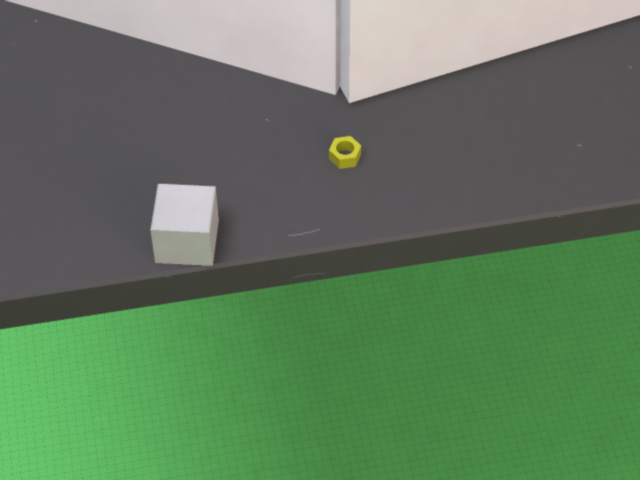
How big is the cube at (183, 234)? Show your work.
Real size ~ 4.3 cm
Opposite edges: (182, 263), (186, 185)
Size in pixels = sqrt((186 - 182)**2 + (263 - 185)**2) = 78 px
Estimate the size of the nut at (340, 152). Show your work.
Real size ~ 1.8 cm
Opposite edges: (329, 152), (360, 152)
Size in pixels = 360 - 329 = 31 px
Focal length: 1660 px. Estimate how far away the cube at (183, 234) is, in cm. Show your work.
Depth = focal length * real size / size in pixels = 1660 * 4.3 / 78 = 91.5 cm
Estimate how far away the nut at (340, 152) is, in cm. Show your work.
Depth = focal length * real size / size in pixels = 1660 * 1.8 / 31 = 96.4 cm
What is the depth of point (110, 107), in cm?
98.1
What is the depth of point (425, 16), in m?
0.944
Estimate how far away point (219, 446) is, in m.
1.910
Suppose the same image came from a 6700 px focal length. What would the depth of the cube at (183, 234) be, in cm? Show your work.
Depth = focal length * real size / size in pixels = 6700 * 4.3 / 78 = 369.4 cm
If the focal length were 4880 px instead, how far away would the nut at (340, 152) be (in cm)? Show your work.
Depth = focal length * real size / size in pixels = 4880 * 1.8 / 31 = 283.4 cm
